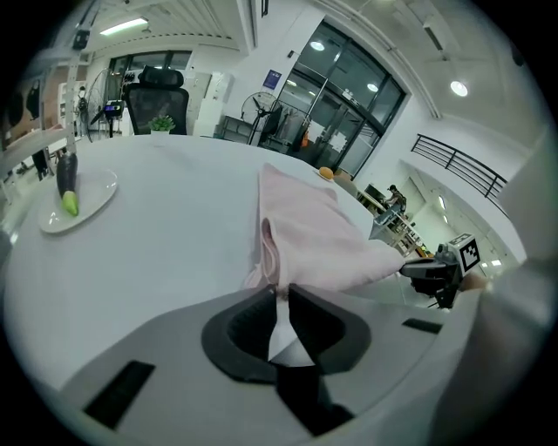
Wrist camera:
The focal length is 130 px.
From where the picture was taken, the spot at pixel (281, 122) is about 2.861 m away.
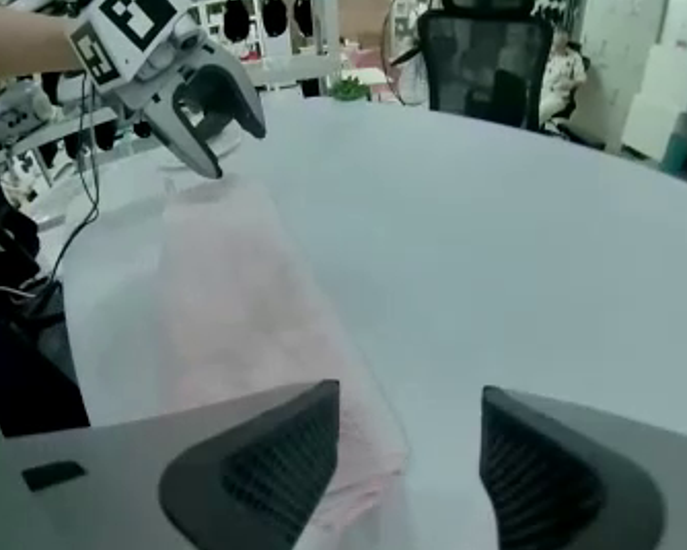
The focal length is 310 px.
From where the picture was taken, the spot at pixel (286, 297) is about 0.260 m away.
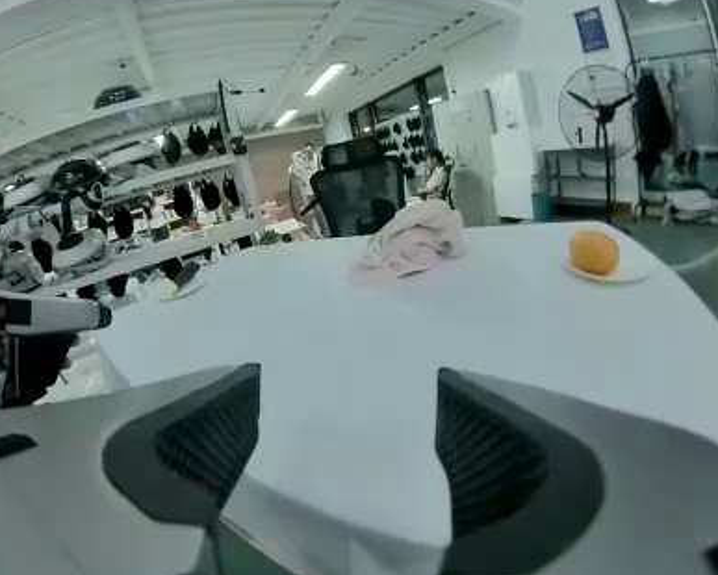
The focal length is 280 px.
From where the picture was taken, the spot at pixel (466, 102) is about 2.902 m away.
